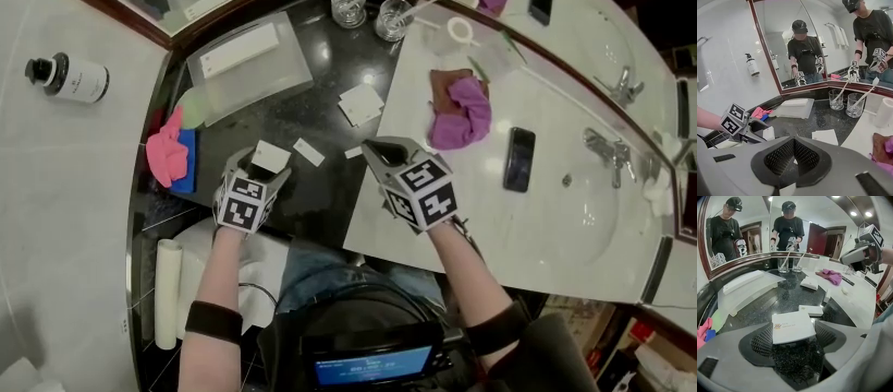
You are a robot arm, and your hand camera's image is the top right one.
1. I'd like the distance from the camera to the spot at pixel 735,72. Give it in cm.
38.3 cm
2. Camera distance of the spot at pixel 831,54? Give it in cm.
79.3 cm
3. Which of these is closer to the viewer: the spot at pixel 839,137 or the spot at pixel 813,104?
the spot at pixel 839,137
